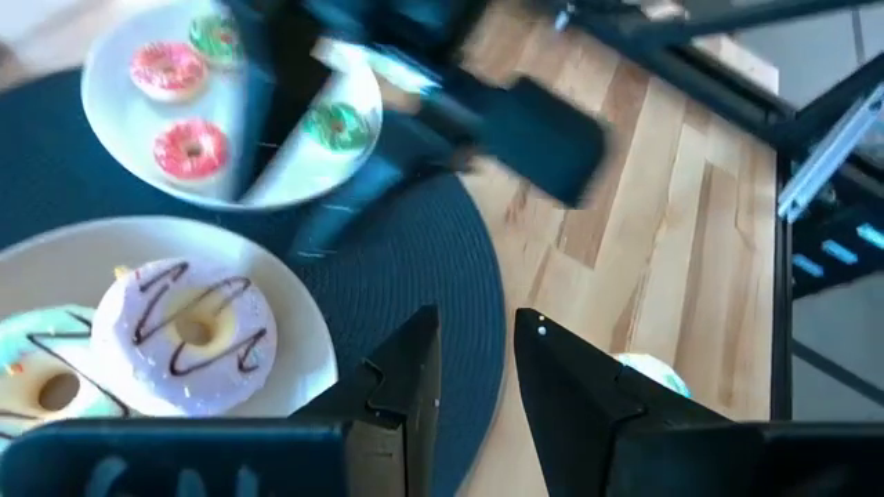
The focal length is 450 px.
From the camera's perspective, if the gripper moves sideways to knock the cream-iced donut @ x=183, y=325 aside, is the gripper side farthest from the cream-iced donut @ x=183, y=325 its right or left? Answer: right
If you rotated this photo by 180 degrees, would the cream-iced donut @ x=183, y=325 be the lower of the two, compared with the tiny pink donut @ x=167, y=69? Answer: no
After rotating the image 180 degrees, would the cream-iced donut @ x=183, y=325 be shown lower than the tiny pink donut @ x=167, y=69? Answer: no
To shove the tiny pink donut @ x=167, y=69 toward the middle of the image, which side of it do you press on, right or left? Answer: left
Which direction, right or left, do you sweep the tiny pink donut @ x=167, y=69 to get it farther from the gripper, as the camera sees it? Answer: left
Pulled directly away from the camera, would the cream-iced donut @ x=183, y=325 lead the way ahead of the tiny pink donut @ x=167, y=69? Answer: no
